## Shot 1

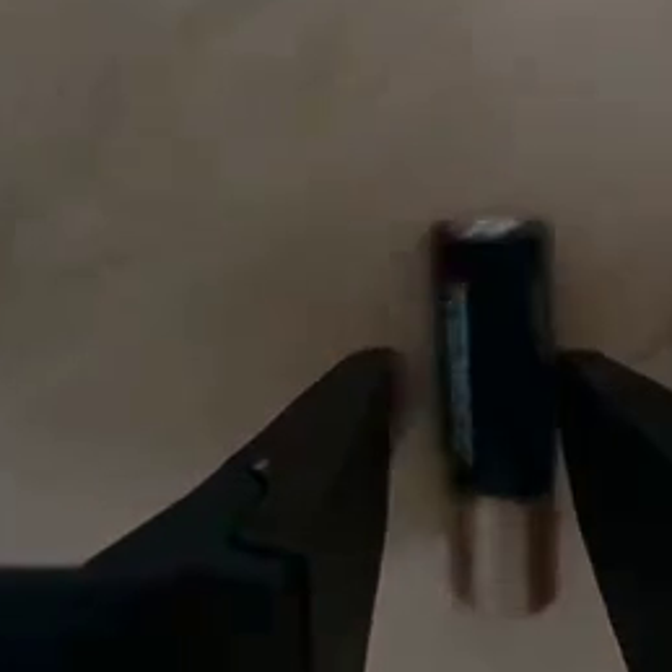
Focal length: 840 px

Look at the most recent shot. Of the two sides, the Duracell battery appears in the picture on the right.
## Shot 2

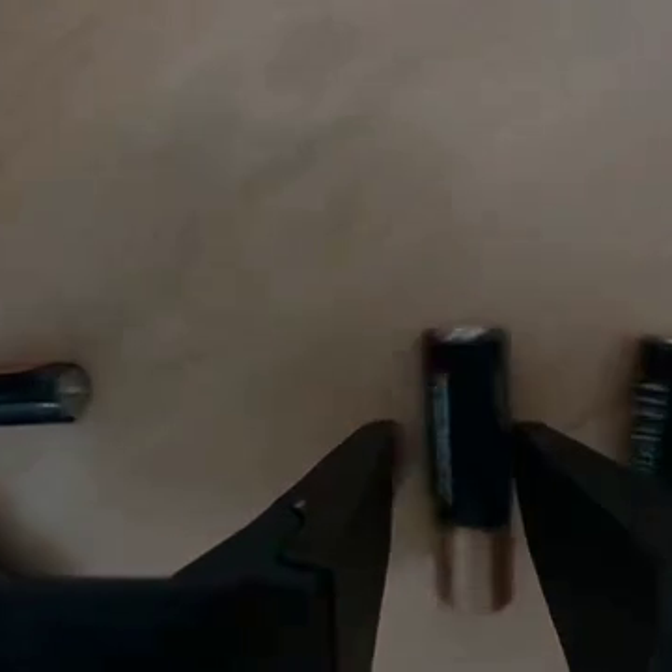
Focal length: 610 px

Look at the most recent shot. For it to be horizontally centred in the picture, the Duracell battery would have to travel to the left.
